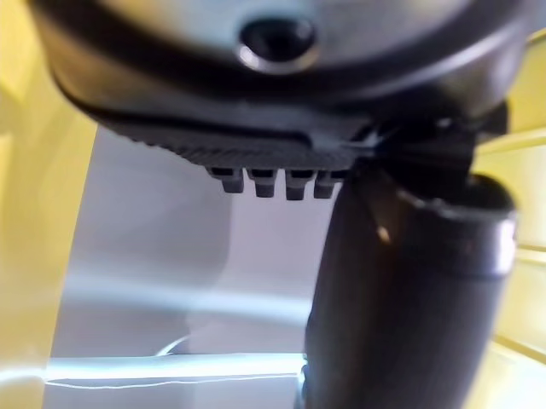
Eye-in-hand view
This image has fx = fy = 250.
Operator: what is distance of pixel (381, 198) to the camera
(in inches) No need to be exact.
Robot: 2 in.
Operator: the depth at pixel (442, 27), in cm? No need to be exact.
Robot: The camera is 4 cm from pixel (442, 27).
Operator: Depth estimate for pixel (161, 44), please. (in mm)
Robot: About 42 mm.
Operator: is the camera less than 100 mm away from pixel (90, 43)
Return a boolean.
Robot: True
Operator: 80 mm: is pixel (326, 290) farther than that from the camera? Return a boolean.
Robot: False
